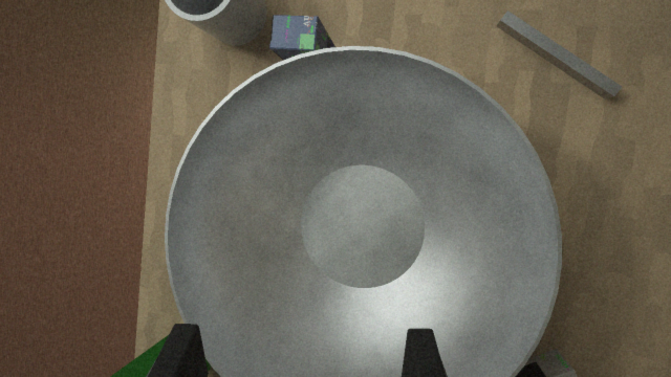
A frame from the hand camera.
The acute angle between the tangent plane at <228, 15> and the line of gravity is 1°.
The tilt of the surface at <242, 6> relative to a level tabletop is 89°.
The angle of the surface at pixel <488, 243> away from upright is 45°.
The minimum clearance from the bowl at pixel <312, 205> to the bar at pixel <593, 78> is 93 mm.
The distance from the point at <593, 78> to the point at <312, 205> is 244 mm.
